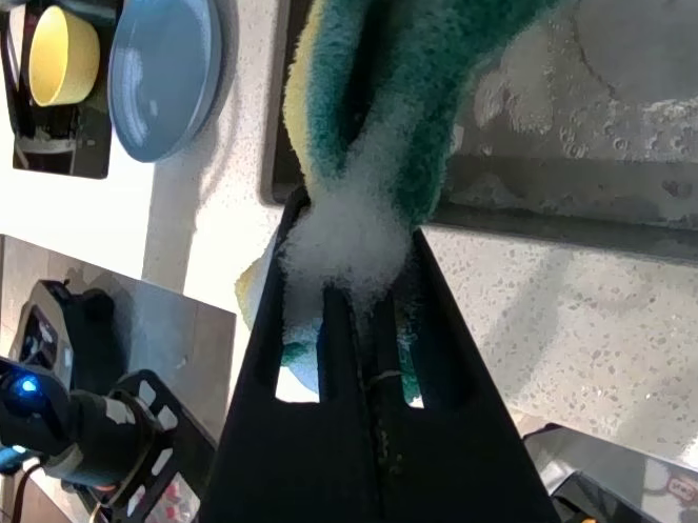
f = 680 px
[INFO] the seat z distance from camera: seat not found
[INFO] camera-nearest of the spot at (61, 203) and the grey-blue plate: the grey-blue plate
